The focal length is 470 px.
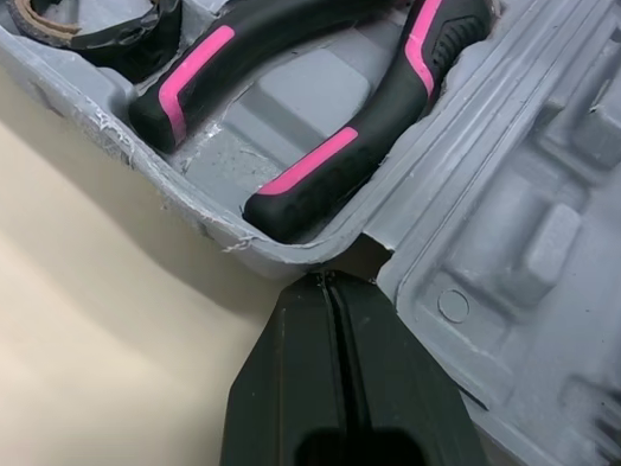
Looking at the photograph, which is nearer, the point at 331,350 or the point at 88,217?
the point at 331,350

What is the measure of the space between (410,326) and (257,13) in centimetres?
7.7

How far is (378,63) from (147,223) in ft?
0.241

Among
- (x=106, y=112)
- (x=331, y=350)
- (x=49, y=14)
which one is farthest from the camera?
(x=49, y=14)

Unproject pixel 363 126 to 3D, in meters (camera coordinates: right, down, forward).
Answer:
(0.011, -0.023, 0.101)

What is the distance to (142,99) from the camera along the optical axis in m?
0.096

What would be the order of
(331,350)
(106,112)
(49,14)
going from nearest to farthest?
1. (331,350)
2. (106,112)
3. (49,14)

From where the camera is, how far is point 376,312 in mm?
74

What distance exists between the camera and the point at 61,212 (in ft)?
0.363

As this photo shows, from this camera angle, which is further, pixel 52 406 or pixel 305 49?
pixel 305 49

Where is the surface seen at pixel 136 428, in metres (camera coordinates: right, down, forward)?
(-0.037, 0.041, 0.096)

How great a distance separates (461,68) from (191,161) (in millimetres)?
68

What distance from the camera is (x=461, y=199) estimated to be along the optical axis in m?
0.098

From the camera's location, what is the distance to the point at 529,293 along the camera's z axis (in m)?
0.103

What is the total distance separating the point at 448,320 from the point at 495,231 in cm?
2.4

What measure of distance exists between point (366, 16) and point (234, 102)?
0.047 meters

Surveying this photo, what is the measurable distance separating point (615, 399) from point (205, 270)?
0.096m

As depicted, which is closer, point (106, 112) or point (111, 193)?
point (106, 112)

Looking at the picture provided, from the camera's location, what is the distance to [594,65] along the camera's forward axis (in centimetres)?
13.7

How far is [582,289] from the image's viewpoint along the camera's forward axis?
0.369 feet

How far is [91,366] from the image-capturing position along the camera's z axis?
9.9 centimetres

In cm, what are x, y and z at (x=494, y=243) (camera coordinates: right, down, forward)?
(4.1, 0.2, 10.6)

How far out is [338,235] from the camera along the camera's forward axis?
8.6cm
